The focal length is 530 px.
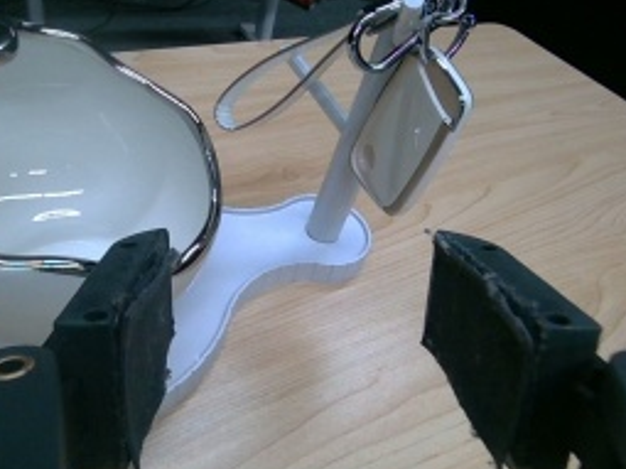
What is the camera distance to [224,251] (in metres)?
0.285

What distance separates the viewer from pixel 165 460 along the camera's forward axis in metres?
0.214

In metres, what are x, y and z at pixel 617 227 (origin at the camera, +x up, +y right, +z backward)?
(0.005, 0.221, -0.418)

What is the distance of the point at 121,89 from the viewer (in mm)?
237

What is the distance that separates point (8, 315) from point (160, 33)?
1823 millimetres

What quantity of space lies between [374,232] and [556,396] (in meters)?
0.273

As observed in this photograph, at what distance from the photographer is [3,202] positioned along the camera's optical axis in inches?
8.95

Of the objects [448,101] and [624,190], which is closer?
[448,101]

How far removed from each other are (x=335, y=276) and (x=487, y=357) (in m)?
0.220

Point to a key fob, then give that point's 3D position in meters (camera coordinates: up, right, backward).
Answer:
(411, 131), at (0.042, 0.039, -0.224)

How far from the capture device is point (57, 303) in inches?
6.45

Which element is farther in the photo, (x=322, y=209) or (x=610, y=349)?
(x=610, y=349)

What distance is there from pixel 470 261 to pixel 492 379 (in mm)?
20

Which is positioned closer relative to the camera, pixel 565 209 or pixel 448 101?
pixel 448 101

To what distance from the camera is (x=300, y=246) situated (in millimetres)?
303

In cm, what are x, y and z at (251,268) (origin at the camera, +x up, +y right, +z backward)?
(-1.8, -3.3, -28.2)

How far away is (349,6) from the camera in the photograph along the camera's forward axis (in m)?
2.334

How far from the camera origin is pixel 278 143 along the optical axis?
1.280 feet
